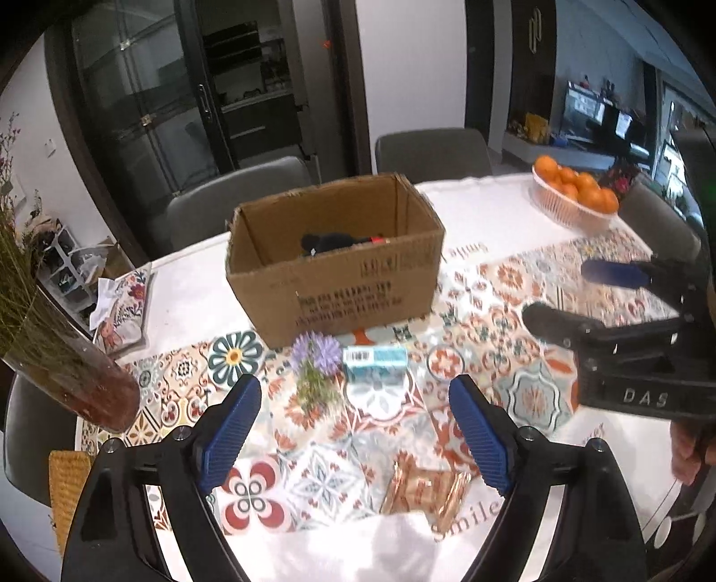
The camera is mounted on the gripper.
**Question:** Depth to the point at 520,170, please. Reply in plain English.
**Answer:** Its depth is about 2.132 meters.

**Question:** Looking at this photo, what's the depth of the point at 239,348? Reply in plain English.
**Answer:** Close to 0.379 meters.

**Question:** closer one? the point at 196,386 / the point at 225,219
Reply in plain English.
**Answer:** The point at 196,386 sits closer.

**Question:** In this picture, how far from the camera is the point at 333,216? Reply in plain English.
**Answer:** The depth is 0.387 meters.

**Question:** Does the point at 322,291 appear deeper in the image than the point at 360,112? (yes/no)
**Answer:** no

